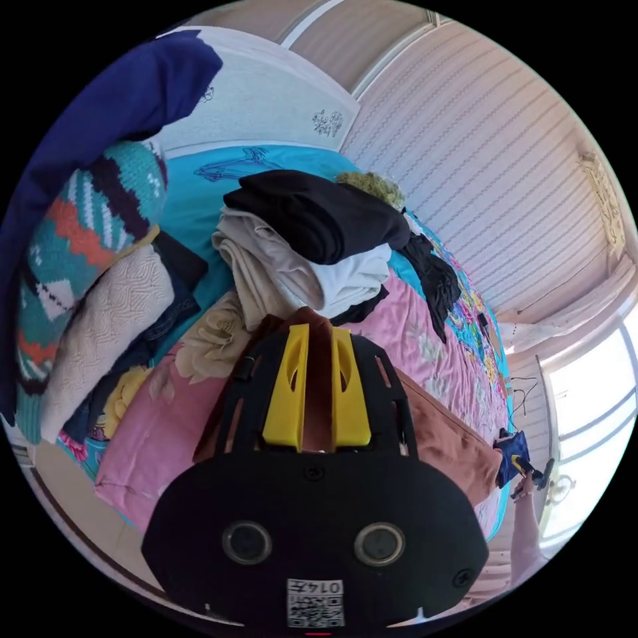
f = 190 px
Q1. How much farther from the viewer is pixel (469, 250) than pixel (434, 248) (m)?
A1. 0.175 m

Q2. How far away from the viewer does pixel (437, 185) sit (m)?
A2. 1.086 m

Q3. How far is pixel (261, 315) from me, looking through this camera (m)?
A3. 0.256 m

Q4. Which of pixel (318, 215) and pixel (420, 228) is at the greater distance from the camera?
A4. Pixel (420, 228)

Q5. If I'm looking through this camera, how far away is pixel (337, 230) (m)?
A5. 0.158 m

Q6. How much is the distance from pixel (434, 248) to pixel (437, 185) (m)?
A6. 0.602 m

